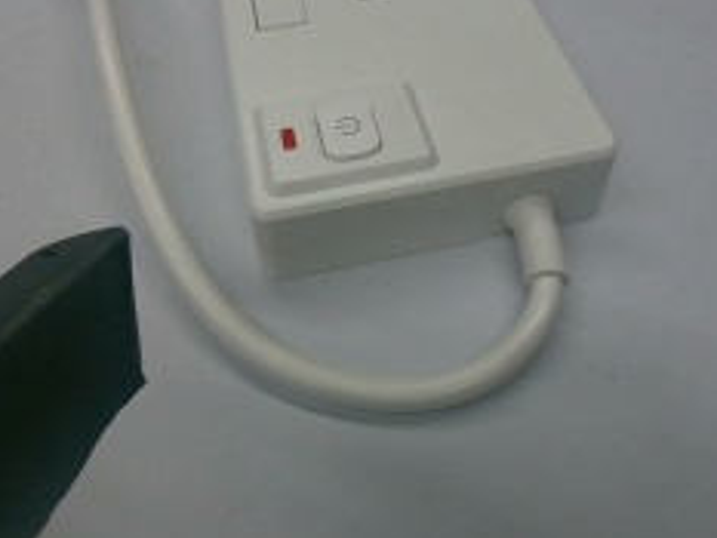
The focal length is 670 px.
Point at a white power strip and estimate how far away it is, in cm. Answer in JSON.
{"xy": [420, 118], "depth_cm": 15.8}
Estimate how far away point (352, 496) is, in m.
0.130
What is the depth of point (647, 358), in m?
0.148
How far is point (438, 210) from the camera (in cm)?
15.4
